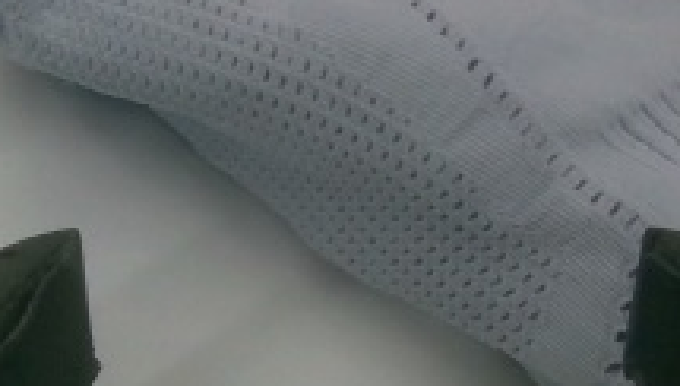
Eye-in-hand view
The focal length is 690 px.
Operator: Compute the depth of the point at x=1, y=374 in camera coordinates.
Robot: Somewhere near 6.9 cm.
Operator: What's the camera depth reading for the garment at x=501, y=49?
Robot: Depth: 13.5 cm.
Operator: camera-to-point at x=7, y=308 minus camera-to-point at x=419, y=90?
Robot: I'd say -5.7 cm.
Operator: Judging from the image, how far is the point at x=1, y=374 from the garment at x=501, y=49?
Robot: Best guess: 10.4 cm.
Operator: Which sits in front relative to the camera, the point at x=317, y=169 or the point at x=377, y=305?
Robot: I'd say the point at x=317, y=169.
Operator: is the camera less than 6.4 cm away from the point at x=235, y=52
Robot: Nope
